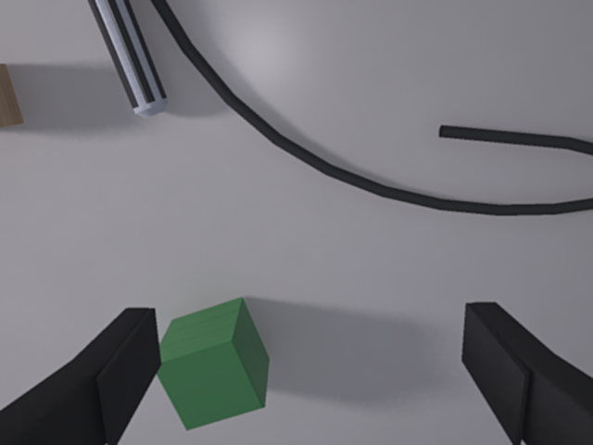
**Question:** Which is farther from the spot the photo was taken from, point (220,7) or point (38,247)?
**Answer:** I'd go with point (38,247).

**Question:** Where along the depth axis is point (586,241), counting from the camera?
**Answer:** 0.223 metres or so.

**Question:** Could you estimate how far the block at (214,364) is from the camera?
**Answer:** Looks like 0.199 metres.

